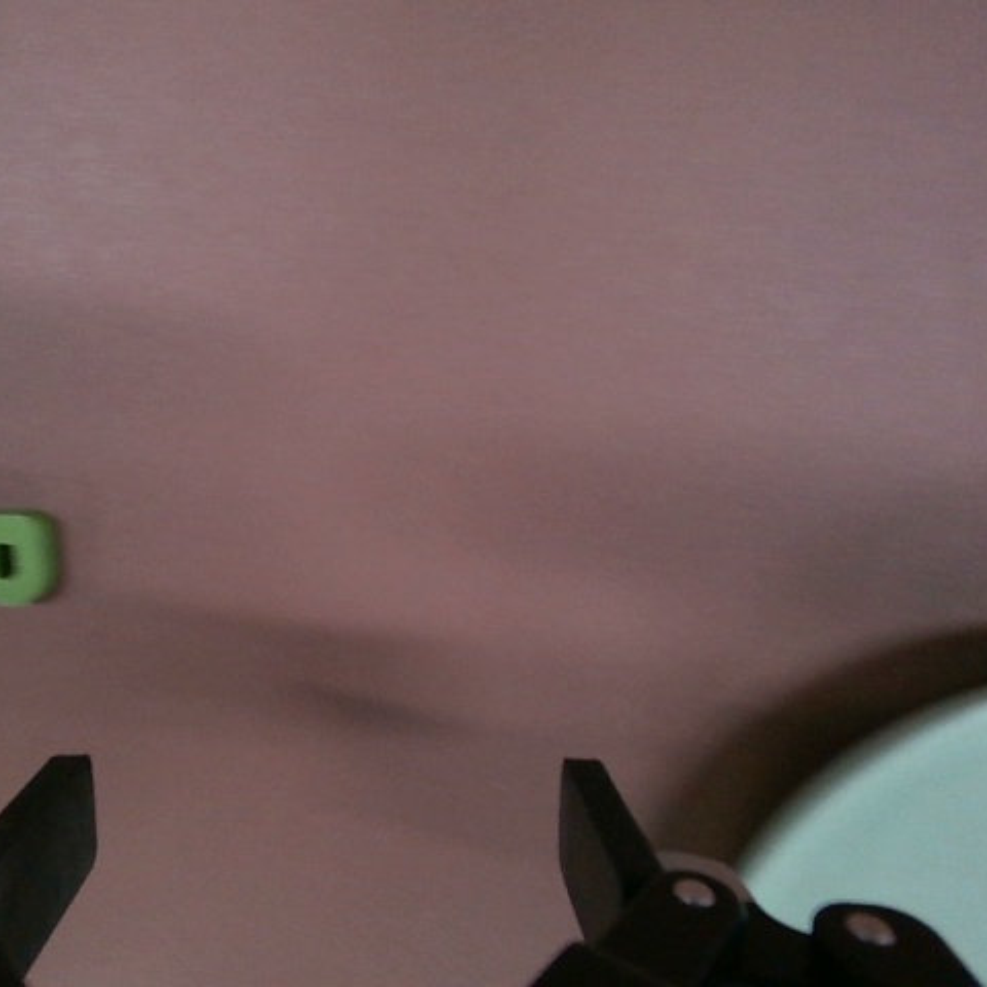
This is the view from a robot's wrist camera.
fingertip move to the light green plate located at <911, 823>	Right by 15.0 cm, down by 2.5 cm and forward by 4.0 cm.
